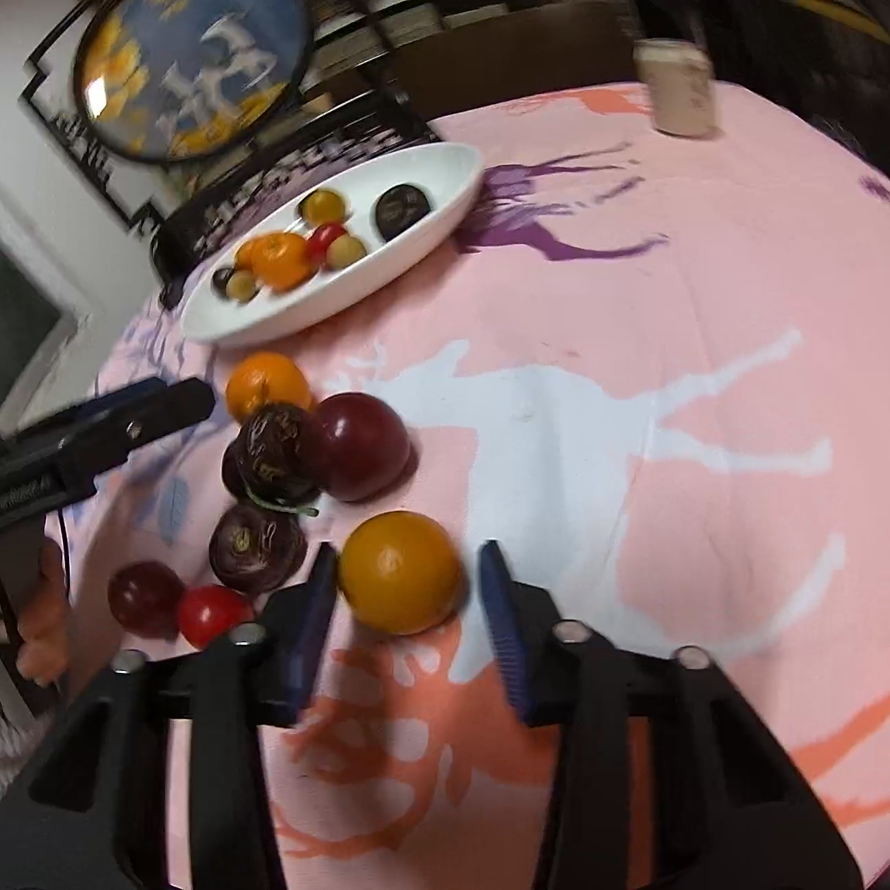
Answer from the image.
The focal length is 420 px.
Which of the yellow fruit seen at [400, 563] and the plate seen at [445, 171] is the camera farther from?
Answer: the plate
Test: the yellow fruit seen at [400, 563] width greater than 2.9 inches? (Y/N)
Answer: N
